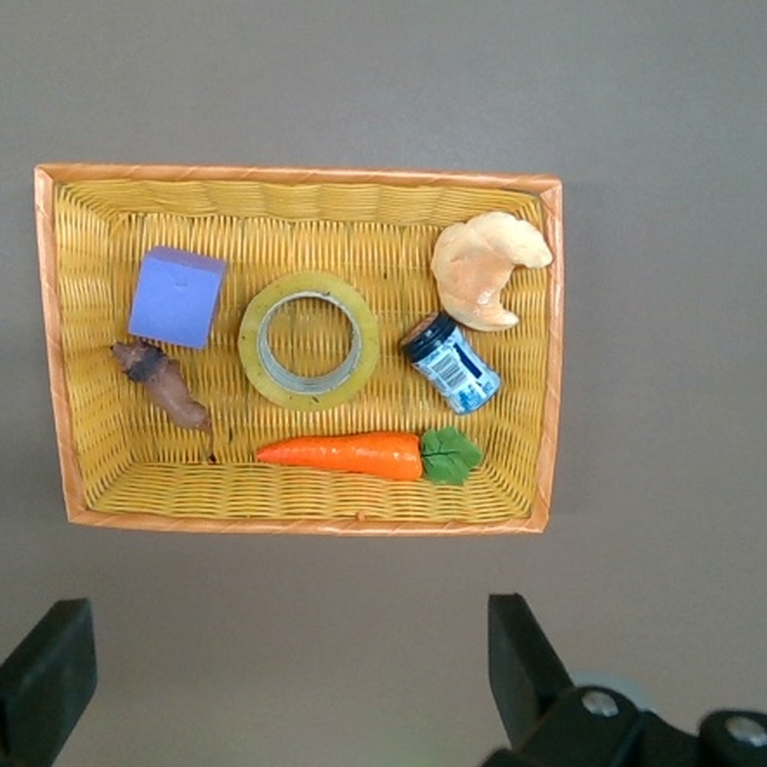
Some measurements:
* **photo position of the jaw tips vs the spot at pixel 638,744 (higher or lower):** higher
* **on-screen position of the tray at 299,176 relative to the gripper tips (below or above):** above
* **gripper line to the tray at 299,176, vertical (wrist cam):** 15.7 cm up
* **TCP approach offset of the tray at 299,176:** 34.8 cm
